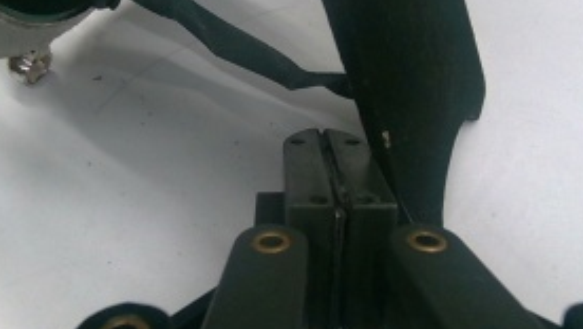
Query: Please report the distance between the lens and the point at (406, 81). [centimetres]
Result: 8.9 centimetres
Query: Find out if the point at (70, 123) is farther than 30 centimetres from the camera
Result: No
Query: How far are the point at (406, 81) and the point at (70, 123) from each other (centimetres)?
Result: 9.3 centimetres
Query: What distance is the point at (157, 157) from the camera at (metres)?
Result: 0.124 metres
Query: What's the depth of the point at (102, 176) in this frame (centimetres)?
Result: 12.0 centimetres
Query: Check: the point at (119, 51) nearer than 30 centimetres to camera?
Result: Yes
